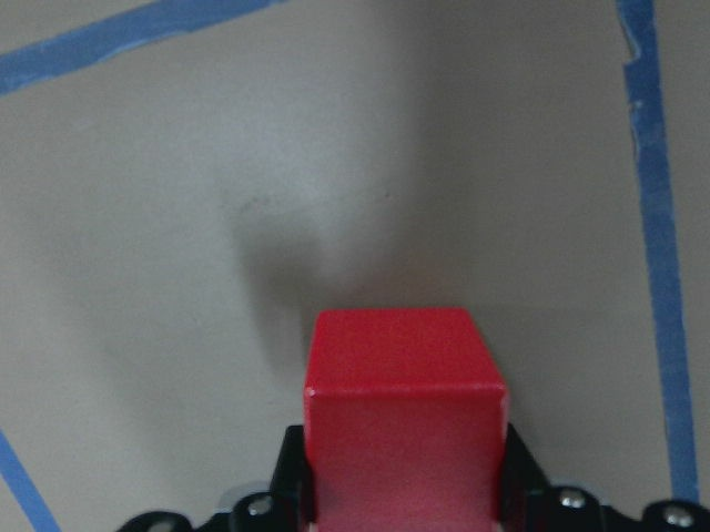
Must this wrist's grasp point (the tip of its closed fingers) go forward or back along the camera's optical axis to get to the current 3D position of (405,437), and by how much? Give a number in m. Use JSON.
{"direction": "back", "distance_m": 0.039}

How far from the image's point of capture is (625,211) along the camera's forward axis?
0.161 m

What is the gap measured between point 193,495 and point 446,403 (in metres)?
0.126

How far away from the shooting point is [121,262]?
166 mm

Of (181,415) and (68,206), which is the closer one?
(68,206)

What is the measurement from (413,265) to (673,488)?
0.446 feet

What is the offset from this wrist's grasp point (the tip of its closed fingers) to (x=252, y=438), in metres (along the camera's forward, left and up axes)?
(0.028, 0.051, -0.005)

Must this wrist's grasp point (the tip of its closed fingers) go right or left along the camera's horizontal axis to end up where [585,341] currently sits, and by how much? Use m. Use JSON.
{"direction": "right", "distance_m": 0.065}

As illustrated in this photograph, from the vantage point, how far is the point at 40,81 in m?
0.149

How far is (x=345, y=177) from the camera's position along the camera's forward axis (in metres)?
0.158

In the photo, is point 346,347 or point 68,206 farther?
point 68,206

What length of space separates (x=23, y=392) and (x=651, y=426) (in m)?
0.226

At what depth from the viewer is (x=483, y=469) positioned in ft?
0.410

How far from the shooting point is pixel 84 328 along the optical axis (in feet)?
0.571

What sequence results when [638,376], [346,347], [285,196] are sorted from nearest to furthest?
1. [346,347]
2. [285,196]
3. [638,376]

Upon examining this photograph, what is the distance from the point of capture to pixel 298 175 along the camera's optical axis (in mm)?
157

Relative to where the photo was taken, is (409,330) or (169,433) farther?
(169,433)

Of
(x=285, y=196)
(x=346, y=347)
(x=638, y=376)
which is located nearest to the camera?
(x=346, y=347)

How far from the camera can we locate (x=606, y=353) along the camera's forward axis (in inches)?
6.96

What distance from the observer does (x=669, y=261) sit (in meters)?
0.166

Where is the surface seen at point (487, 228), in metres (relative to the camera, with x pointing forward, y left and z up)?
(0.163, -0.041, 0.012)

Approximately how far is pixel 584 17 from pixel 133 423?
19.7 cm

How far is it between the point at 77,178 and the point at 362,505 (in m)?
0.126

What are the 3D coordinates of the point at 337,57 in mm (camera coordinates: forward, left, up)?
(146, 6, 60)

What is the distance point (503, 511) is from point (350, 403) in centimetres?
5.4

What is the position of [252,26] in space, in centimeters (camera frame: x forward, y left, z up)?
(14.4, 3.0, 6.8)

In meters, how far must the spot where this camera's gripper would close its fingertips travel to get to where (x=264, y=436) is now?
0.054
